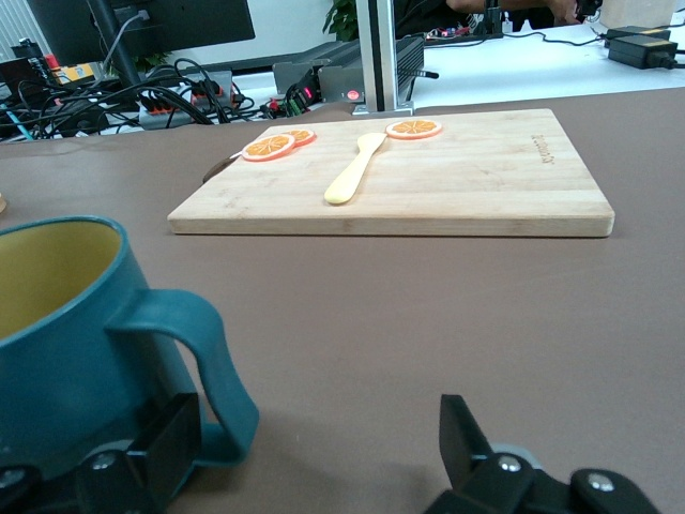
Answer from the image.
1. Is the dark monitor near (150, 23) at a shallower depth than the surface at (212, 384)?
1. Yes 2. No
2
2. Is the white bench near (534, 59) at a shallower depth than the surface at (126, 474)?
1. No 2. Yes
1
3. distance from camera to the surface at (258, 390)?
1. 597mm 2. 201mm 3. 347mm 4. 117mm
2
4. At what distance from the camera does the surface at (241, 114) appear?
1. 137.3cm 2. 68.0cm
2
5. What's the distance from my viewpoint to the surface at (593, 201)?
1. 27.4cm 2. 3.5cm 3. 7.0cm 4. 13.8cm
1
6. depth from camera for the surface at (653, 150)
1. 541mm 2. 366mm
2
